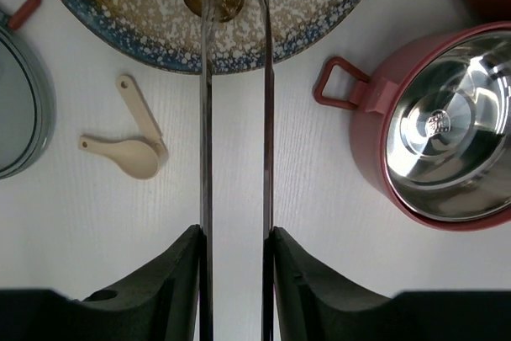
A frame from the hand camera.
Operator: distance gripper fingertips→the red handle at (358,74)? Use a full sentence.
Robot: The distance from the fingertips to the red handle at (358,74) is 0.187 m.
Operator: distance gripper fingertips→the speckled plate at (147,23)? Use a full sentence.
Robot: The distance from the fingertips to the speckled plate at (147,23) is 0.192 m.
